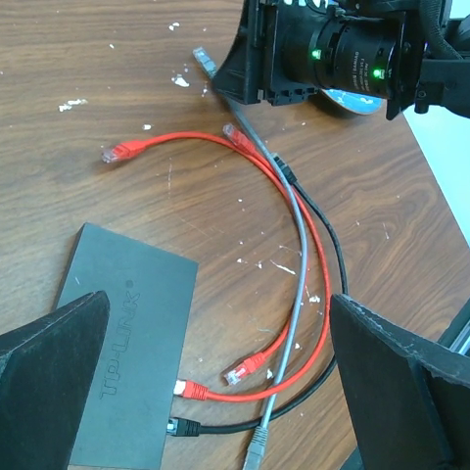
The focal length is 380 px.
(1) Sliding the flat black switch located at (130,343) straight sideways out of the frame, which way is the shorter trip, right or left?
Solution: left
(2) If the flat black switch located at (130,343) slid straight away from the gripper, which way would it move across this image, right or left?
Solution: left
